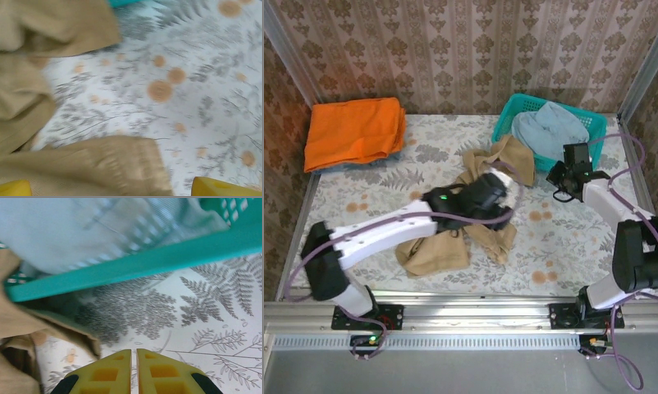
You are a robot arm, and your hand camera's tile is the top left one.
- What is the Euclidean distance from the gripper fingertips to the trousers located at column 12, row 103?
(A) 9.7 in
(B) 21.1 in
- A
